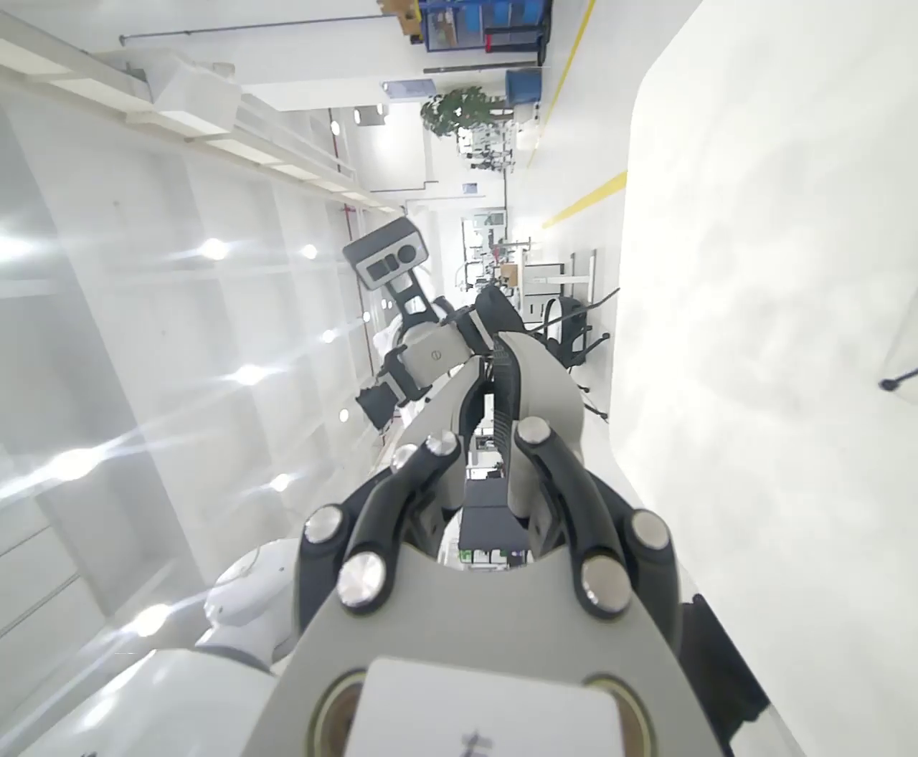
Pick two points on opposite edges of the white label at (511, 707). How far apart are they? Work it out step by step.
True span: about 3.8 cm
Edges: (358, 707), (617, 707)
Span in the image = 617 - 358 = 259 px
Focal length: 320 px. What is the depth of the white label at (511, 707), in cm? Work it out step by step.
Distance from the camera = focal length * true span / span in the image = 320 * 3.8 / 259 = 4.7 cm
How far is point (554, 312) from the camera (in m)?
3.176
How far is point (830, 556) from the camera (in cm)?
20.3
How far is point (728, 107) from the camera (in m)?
0.288
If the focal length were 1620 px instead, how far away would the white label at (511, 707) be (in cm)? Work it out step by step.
Distance from the camera = focal length * true span / span in the image = 1620 * 3.8 / 259 = 23.8 cm
